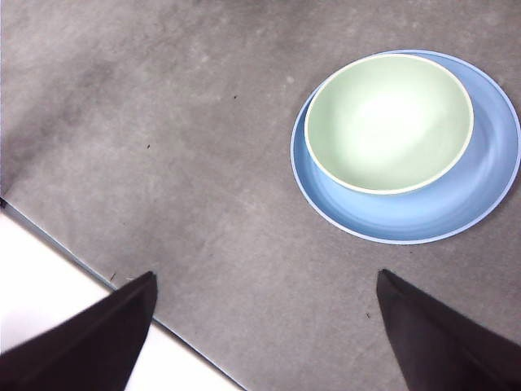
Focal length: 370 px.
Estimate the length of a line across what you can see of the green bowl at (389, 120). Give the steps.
Actual size: about 14.2 cm
Edges: (304, 124), (472, 124)
Size in pixels = 472 - 304 = 168 px
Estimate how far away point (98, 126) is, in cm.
48.8
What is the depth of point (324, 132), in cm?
37.0
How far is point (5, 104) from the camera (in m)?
0.56
